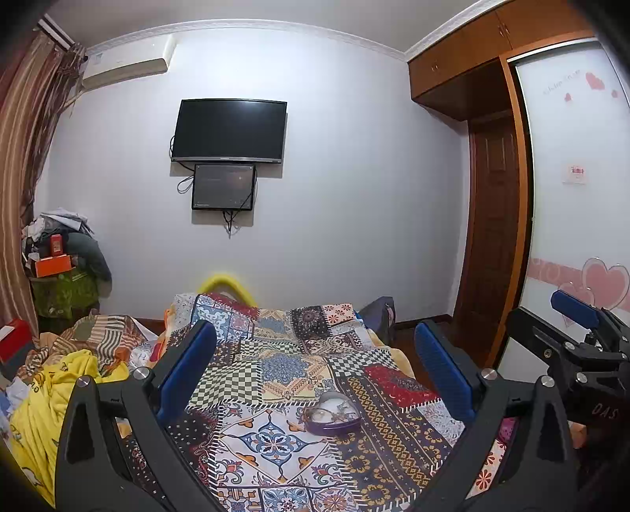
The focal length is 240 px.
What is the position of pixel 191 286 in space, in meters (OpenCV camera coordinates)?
(-0.847, 0.222, 1.485)

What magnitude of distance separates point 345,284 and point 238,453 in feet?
5.12

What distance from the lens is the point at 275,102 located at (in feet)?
4.45

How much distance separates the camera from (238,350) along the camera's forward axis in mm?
656

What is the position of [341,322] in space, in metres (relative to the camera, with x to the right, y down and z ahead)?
(0.103, 0.274, 0.936)

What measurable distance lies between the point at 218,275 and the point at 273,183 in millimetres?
707

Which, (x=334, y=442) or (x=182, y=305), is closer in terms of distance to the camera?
(x=334, y=442)

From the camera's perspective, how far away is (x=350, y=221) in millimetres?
1707

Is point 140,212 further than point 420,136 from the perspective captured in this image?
No

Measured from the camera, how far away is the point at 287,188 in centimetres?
155.2

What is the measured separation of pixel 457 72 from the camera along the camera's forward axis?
110.2 centimetres

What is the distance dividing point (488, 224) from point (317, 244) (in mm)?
1490

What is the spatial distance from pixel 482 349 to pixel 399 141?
72.80 inches

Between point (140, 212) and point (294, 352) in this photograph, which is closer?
point (294, 352)

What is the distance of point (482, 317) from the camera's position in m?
1.70

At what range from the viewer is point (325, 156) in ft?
5.18

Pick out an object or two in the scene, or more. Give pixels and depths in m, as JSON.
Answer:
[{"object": "patchwork quilt", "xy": [276, 437], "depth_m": 0.333}]

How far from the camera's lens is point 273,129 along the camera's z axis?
1.39 meters
